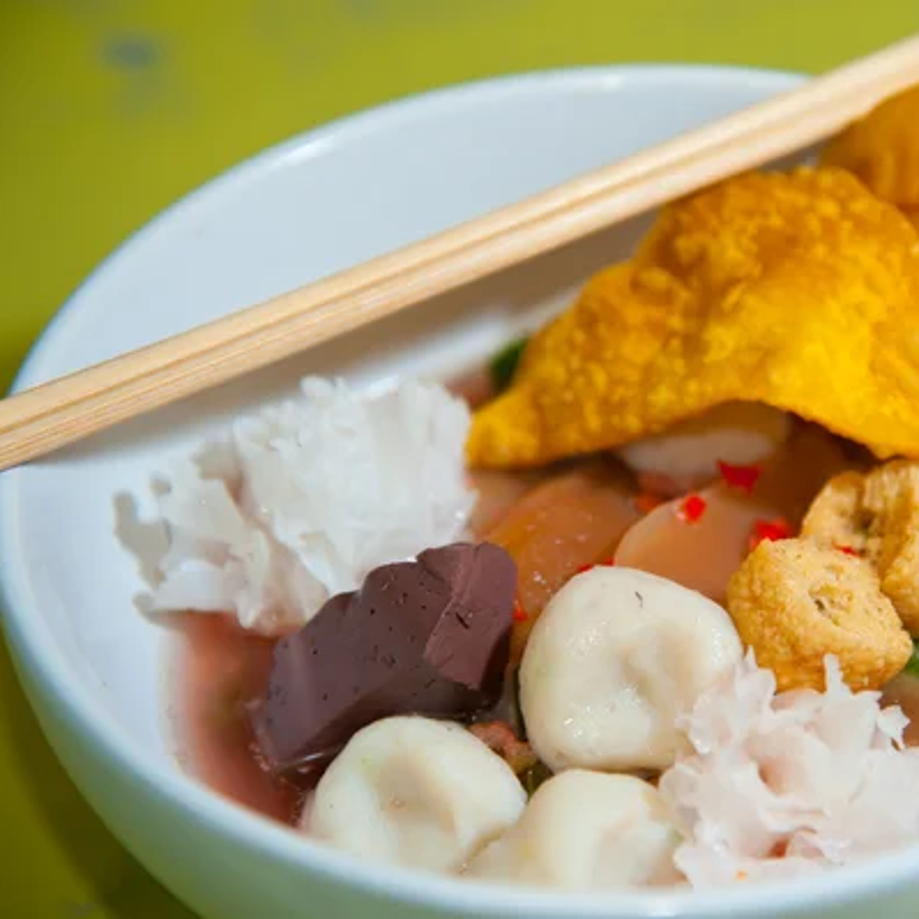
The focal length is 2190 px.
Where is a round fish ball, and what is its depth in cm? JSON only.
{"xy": [620, 669], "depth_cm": 29.1}
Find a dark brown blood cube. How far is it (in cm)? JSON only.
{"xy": [392, 652], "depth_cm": 29.1}
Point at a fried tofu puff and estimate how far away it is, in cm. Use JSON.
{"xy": [816, 616], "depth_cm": 28.9}
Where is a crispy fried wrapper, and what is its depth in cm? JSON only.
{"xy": [777, 339], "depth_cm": 31.9}
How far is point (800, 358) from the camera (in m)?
0.316
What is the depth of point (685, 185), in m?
0.345
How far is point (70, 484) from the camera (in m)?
0.313
